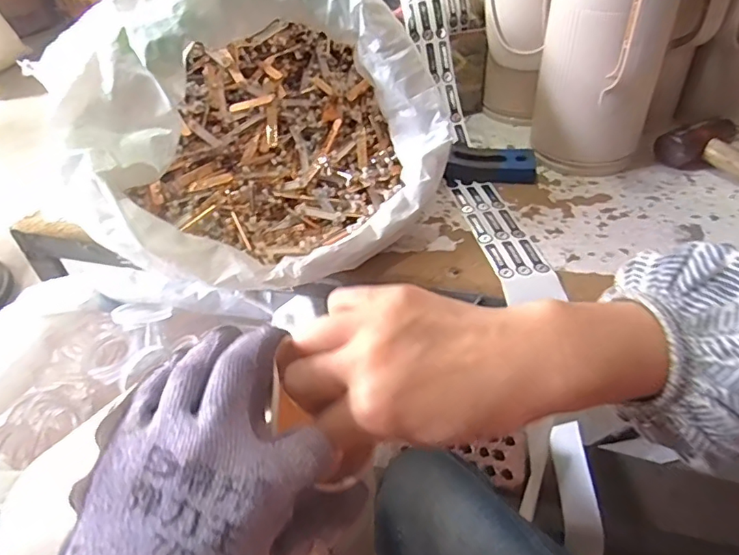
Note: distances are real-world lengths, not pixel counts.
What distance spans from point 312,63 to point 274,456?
61.1cm

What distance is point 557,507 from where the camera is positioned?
0.86 metres

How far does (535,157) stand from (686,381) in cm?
50.6

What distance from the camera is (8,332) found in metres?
0.53

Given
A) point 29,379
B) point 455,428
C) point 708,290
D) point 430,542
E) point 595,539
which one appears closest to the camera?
point 455,428

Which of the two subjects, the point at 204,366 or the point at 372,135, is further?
the point at 372,135

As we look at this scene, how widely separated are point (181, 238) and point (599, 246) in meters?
0.43

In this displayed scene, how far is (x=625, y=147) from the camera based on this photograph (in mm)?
630

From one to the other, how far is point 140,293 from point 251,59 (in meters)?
0.33

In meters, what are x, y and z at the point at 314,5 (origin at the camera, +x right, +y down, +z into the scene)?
(-0.058, -0.285, 0.523)

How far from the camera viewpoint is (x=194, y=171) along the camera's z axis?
1.893ft

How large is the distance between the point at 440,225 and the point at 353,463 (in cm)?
37.7

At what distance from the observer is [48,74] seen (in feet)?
2.63

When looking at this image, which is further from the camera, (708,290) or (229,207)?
(229,207)

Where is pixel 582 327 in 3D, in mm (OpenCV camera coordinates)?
(90, 21, 216)

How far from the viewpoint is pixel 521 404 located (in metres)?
0.20

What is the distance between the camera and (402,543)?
19.94 inches

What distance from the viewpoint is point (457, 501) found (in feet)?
1.60

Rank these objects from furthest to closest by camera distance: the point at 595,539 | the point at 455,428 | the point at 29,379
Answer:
the point at 595,539, the point at 29,379, the point at 455,428

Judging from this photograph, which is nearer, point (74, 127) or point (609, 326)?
point (609, 326)

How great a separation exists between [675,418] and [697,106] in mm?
657

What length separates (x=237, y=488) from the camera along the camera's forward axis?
0.555 feet

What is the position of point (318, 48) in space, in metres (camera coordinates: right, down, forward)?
(-0.069, -0.312, 0.684)
